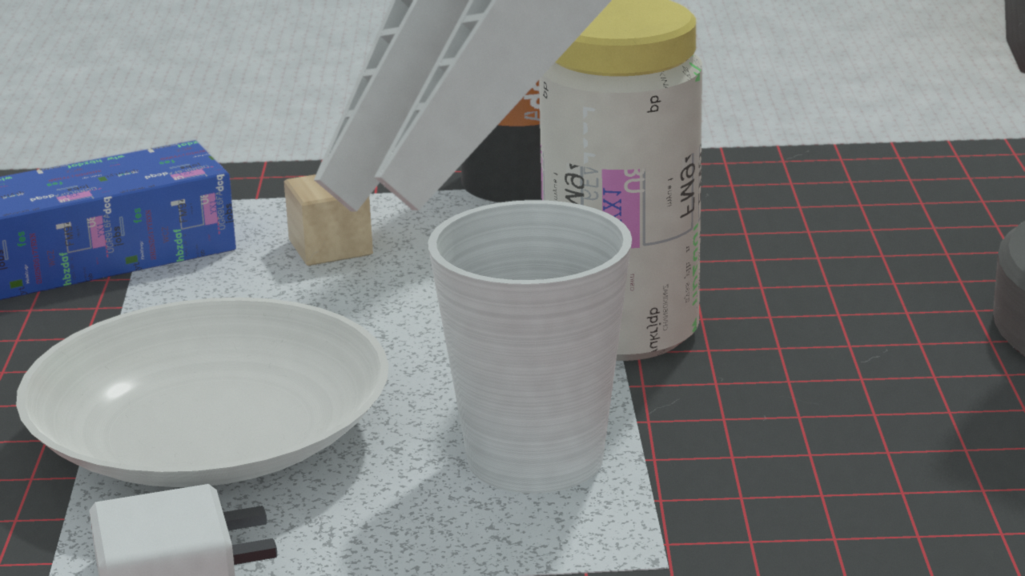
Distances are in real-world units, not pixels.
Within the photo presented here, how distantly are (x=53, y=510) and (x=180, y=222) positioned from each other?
0.214m

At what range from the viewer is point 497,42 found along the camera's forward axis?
1.548 ft

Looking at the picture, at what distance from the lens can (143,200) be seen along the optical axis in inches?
35.84

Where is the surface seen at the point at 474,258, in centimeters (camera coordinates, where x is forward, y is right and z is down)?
(75.2, -1.4, -1.1)

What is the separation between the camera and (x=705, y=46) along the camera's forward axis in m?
3.910

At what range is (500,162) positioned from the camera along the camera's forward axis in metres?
0.973

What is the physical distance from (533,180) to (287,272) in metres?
0.133

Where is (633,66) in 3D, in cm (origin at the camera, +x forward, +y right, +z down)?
(77.3, 4.6, -8.4)

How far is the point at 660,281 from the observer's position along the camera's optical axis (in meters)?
0.813

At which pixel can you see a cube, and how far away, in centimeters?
(325, 224), 91.6 centimeters

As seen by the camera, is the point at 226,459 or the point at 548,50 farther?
the point at 226,459

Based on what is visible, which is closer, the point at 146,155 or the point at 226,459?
the point at 226,459

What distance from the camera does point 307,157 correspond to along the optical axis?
345.0 cm

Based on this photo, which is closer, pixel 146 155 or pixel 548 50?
pixel 548 50

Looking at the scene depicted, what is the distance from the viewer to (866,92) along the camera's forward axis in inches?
144.09

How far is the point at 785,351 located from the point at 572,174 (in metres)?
0.119

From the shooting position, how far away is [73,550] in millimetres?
714

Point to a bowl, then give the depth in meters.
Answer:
(202, 390), 0.810 meters

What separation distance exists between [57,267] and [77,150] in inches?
105.04
